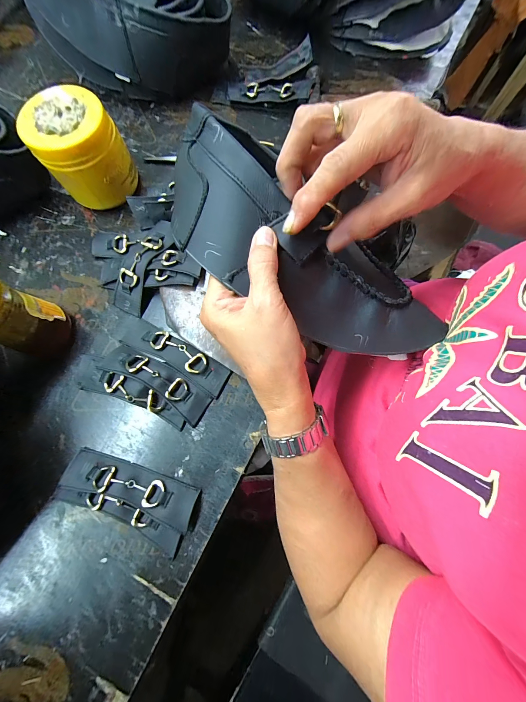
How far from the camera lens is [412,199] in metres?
0.175

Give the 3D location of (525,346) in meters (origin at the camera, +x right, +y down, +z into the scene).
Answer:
(0.154, -0.003, 0.156)

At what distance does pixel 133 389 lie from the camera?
0.292m

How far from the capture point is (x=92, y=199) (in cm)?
34.8

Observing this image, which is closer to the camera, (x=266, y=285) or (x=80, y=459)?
(x=266, y=285)

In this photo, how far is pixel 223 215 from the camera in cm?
19.5

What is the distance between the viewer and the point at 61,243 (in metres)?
0.362

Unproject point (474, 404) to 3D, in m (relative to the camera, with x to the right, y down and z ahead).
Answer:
(0.122, 0.031, 0.153)

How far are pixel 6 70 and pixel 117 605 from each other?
0.793m

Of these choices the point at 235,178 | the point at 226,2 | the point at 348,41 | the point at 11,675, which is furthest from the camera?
the point at 348,41

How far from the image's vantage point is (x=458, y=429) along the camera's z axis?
0.152 metres

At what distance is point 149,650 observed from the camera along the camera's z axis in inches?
9.88

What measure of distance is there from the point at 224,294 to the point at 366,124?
0.437 ft

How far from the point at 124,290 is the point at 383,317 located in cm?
29.0

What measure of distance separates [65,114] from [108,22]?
0.180m

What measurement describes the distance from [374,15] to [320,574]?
2.263 feet

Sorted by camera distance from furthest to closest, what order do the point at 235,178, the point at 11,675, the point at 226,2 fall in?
the point at 226,2 > the point at 11,675 > the point at 235,178

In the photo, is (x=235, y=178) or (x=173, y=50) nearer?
(x=235, y=178)

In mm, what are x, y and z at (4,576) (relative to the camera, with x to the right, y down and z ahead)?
(-256, 224, 265)

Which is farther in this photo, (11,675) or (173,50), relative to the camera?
(173,50)

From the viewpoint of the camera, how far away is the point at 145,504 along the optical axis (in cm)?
26.6

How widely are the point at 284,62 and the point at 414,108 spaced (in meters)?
0.411

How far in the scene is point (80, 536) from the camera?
274 millimetres
